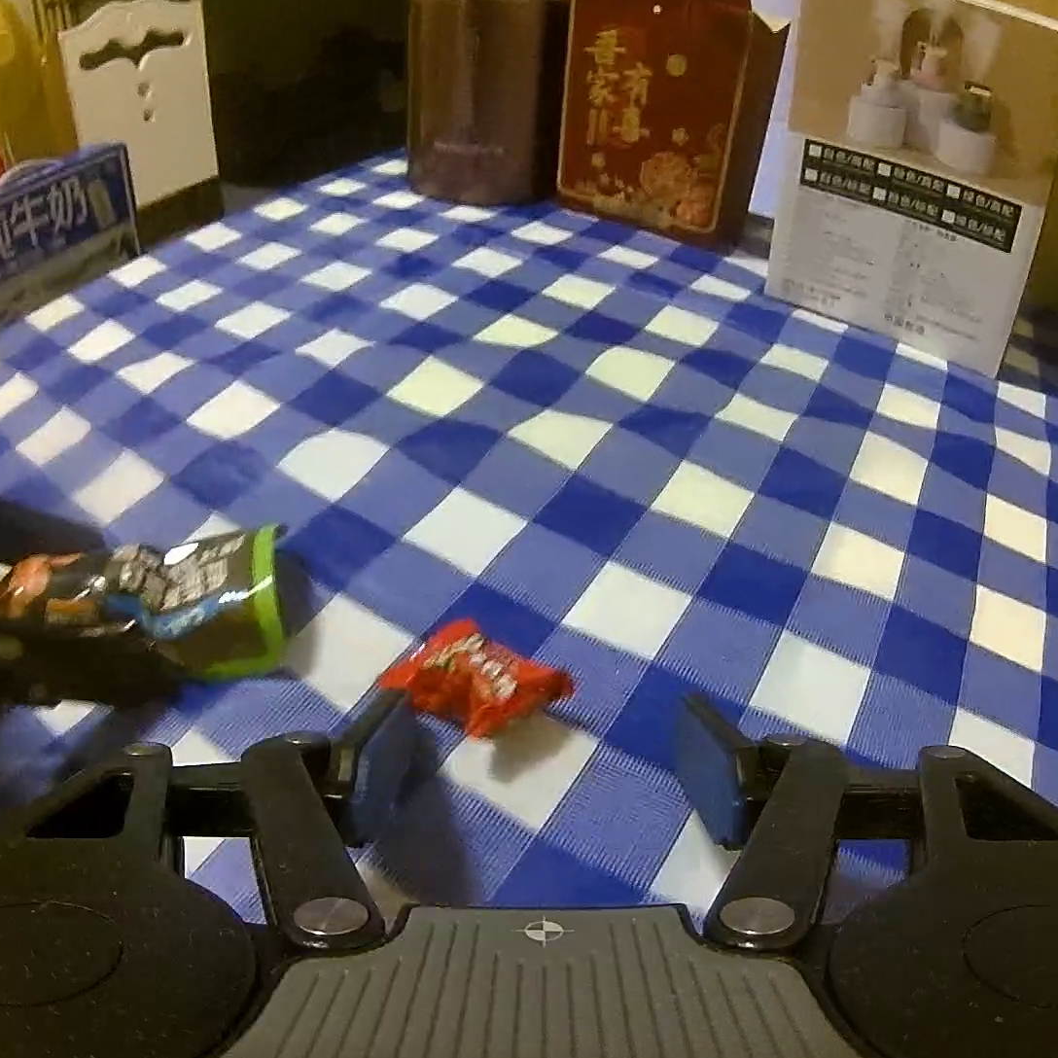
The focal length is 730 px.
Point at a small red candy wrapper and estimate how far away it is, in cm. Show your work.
Position in the image: (460, 677)
Edge pixels: (456, 720), (498, 645)
Size in pixels = sqrt((498 - 456)^2 + (720 - 645)^2) = 86 px
Actual size: about 1.9 cm
Distance from the camera = focal length * actual size / size in pixels = 730 * 1.9 / 86 = 16.1 cm
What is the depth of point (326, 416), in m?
0.246
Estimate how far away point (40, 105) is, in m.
1.220
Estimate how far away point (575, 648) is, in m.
0.181
